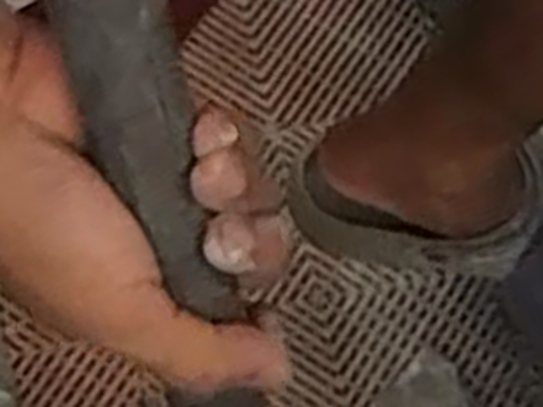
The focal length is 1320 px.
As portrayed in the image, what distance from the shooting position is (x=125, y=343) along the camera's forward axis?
38.0 centimetres

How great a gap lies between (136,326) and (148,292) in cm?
1.1

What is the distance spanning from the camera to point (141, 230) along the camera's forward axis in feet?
1.264

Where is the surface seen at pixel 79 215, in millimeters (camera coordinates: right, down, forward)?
(-55, 4, 372)

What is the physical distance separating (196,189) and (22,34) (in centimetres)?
6.8

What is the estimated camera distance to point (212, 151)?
377 mm

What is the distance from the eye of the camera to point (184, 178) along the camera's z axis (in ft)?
1.259

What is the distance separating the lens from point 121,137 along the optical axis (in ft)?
1.217

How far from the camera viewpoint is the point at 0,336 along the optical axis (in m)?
1.330

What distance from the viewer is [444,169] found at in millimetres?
837

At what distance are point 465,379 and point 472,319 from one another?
0.070 metres

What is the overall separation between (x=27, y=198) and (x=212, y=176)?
0.053 m

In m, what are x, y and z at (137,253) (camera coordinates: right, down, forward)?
(-0.039, 0.015, 0.382)

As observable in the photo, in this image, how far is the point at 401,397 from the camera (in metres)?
1.396

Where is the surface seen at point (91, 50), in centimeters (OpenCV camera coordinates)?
(-4.8, -4.1, 35.2)

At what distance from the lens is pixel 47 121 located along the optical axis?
377 millimetres
